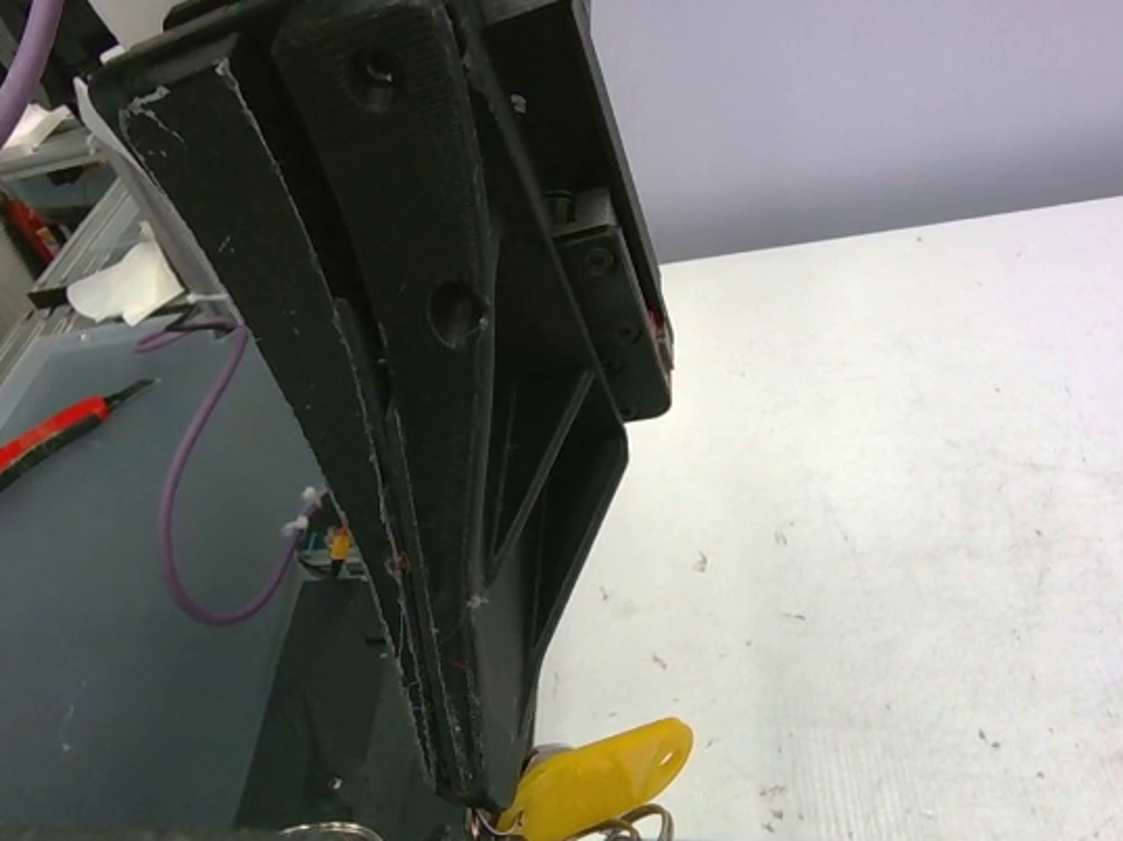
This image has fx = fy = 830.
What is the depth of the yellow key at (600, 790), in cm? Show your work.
Physical size ≈ 1.4 cm
Edge pixels: (583, 748), (611, 818)
Size in the image = √((611 - 583)² + (818 - 748)²) = 75 px
Depth = focal length · physical size / size in the image = 830 · 1.4 / 75 = 15.5 cm
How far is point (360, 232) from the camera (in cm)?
11.5
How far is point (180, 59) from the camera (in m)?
0.110
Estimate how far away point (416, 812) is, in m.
0.420
